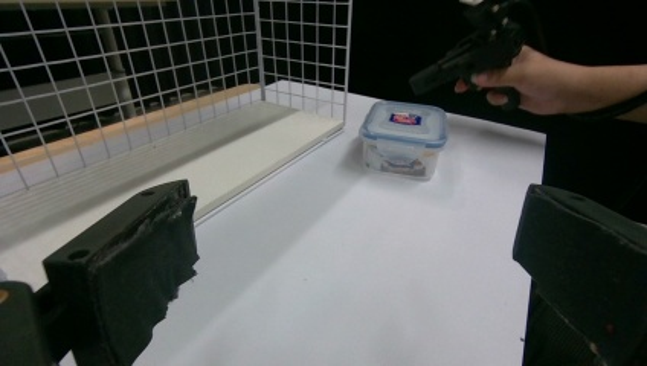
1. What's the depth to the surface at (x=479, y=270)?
Roughly 25.7 centimeters.
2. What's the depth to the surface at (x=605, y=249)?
Roughly 6.5 centimeters.
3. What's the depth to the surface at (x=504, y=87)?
Roughly 43.2 centimeters.
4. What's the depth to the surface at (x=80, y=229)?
Roughly 26.0 centimeters.
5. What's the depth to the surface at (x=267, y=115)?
Roughly 49.2 centimeters.
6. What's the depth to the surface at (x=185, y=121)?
Roughly 46.2 centimeters.
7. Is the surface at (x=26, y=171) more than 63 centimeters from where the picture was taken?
No.
